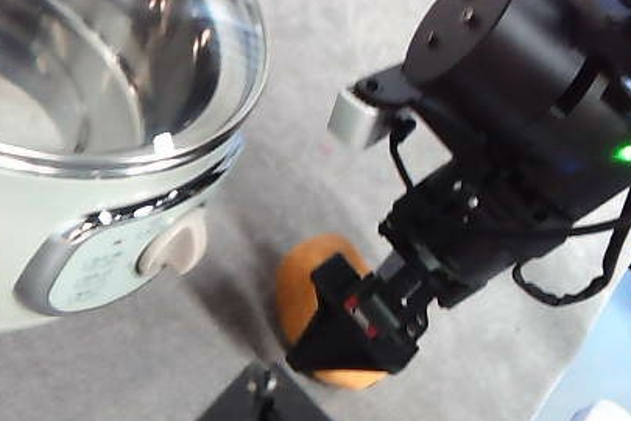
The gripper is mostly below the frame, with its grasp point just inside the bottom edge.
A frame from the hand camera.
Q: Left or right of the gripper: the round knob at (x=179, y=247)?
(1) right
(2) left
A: (2) left
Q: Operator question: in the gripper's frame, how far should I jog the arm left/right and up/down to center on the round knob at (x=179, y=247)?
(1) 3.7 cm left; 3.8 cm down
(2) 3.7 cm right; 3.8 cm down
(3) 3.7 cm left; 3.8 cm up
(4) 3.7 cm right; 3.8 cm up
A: (1) 3.7 cm left; 3.8 cm down
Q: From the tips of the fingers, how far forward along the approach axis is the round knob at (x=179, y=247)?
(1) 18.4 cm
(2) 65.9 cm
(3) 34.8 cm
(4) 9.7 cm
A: (1) 18.4 cm
